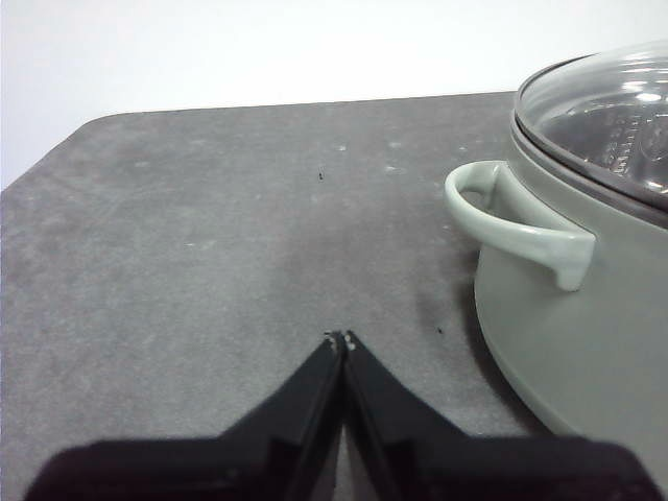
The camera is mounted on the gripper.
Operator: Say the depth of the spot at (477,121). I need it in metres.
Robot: Close to 0.628 m.
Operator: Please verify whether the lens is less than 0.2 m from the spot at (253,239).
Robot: No
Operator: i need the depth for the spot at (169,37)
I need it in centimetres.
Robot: Around 67.7 cm.
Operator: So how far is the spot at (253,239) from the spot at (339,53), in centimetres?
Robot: Just about 41.5 cm.
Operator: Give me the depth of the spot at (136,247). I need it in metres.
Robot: Its depth is about 0.402 m.
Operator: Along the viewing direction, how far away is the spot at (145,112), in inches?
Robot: 28.8 in, roughly.
